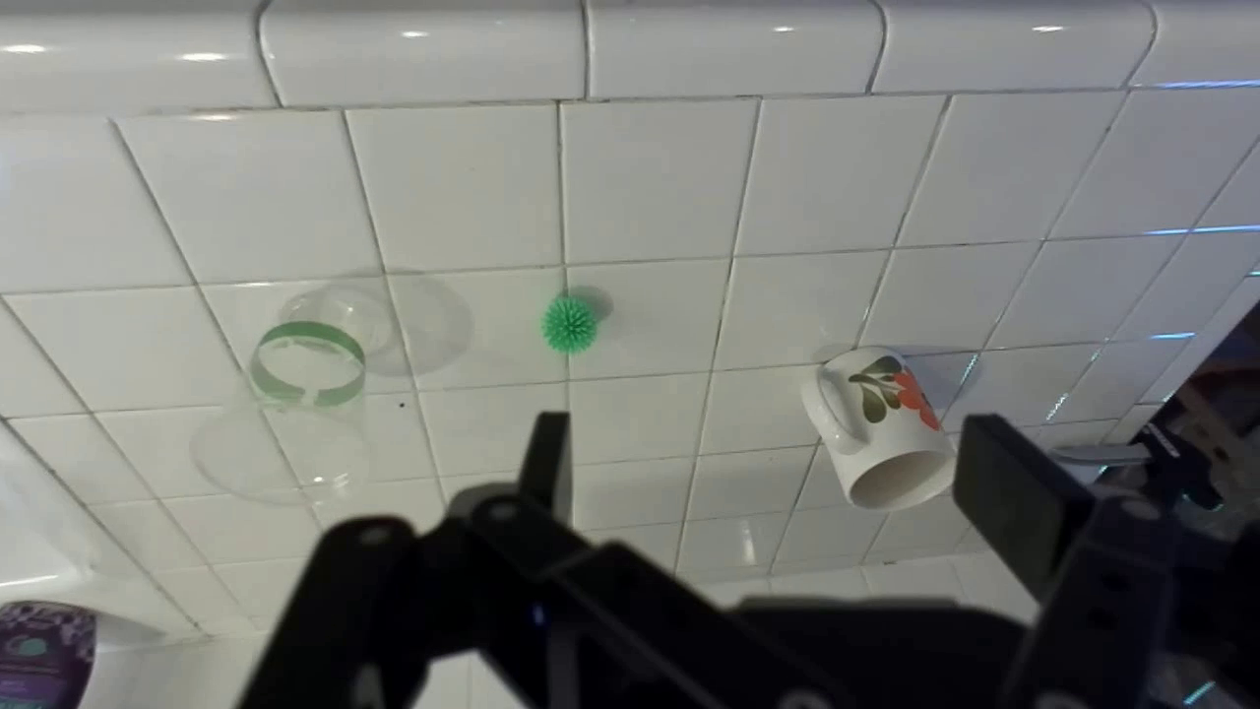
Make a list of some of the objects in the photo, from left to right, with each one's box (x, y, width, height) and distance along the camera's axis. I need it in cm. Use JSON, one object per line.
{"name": "purple bottle", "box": [0, 601, 96, 108], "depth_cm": 66.0}
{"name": "clear plastic cup", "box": [190, 320, 180, 185], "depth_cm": 54.5}
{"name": "green spiky ball", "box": [542, 296, 55, 58], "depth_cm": 48.1}
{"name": "white floral mug", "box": [801, 348, 154, 162], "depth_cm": 50.4}

